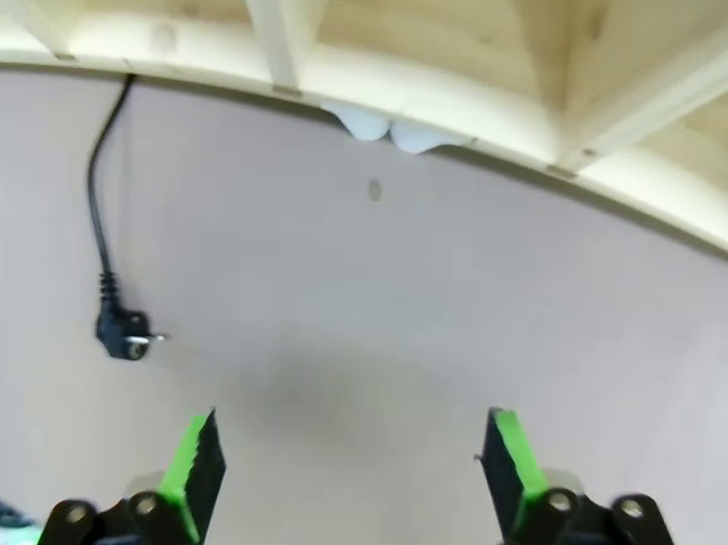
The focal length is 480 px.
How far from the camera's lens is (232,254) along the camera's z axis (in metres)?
0.351

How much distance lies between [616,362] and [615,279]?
0.068 m

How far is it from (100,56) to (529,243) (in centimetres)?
35.3

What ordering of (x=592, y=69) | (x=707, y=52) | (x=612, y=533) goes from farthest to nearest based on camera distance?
1. (x=592, y=69)
2. (x=707, y=52)
3. (x=612, y=533)

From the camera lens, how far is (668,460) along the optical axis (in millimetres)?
355

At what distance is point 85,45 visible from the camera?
28.8 centimetres

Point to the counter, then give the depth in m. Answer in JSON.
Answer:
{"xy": [358, 344], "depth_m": 0.350}

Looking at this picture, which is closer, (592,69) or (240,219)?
(592,69)

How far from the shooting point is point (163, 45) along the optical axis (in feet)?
0.946

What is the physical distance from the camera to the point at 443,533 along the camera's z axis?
342mm

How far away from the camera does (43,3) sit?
0.234 metres

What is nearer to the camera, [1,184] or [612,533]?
[612,533]

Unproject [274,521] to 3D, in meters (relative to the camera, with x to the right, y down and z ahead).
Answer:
(-0.068, 0.194, 0.337)

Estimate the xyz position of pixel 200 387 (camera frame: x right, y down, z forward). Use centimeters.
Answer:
(-12.3, 8.6, 34.2)

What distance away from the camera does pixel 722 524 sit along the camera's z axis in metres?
0.352

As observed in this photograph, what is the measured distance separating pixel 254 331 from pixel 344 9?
0.782 ft

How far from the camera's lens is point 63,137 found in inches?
13.77

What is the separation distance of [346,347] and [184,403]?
0.433 feet
